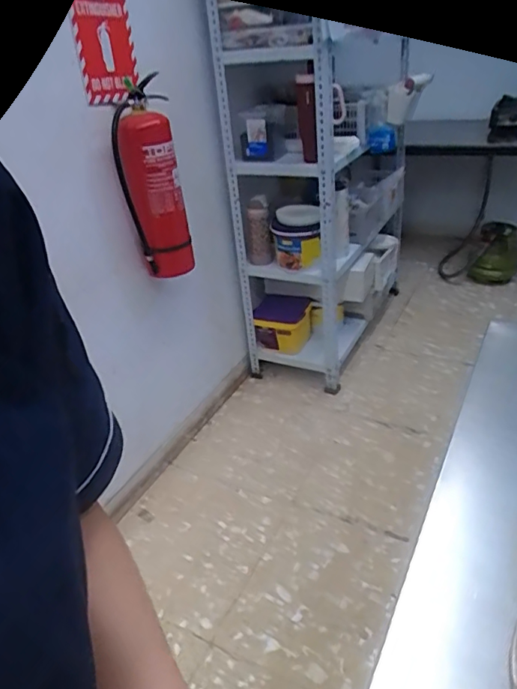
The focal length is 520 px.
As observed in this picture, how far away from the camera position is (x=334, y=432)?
74.63 inches

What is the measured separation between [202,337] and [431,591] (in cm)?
152.1

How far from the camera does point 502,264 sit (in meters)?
2.62

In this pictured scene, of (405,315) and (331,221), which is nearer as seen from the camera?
(331,221)

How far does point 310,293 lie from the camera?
1.94 metres

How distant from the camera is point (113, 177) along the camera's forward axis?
1.42 m

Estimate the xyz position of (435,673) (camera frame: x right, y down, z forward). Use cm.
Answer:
(18.1, 33.6, 53.3)

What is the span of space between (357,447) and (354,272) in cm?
70.4

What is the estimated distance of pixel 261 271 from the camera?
196.6 cm

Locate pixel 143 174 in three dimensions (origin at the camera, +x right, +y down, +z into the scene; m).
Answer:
(-0.309, -0.455, 1.401)

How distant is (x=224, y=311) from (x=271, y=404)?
405mm

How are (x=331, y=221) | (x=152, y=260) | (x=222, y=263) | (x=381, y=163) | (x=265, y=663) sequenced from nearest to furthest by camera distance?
(x=265, y=663)
(x=152, y=260)
(x=331, y=221)
(x=222, y=263)
(x=381, y=163)

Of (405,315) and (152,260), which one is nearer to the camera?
(152,260)

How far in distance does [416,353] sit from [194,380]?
0.95 metres

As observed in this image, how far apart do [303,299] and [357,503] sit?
776 mm

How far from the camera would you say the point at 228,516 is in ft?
5.42

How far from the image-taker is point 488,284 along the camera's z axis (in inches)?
106.31

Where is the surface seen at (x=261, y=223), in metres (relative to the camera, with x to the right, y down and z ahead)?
(0.010, -0.439, 1.893)

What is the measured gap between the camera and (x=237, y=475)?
1.77 meters

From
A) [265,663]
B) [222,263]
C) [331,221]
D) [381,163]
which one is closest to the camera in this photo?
[265,663]

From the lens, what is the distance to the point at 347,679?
1.21 metres

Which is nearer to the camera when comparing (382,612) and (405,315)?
(382,612)

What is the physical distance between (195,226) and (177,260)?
0.47 metres
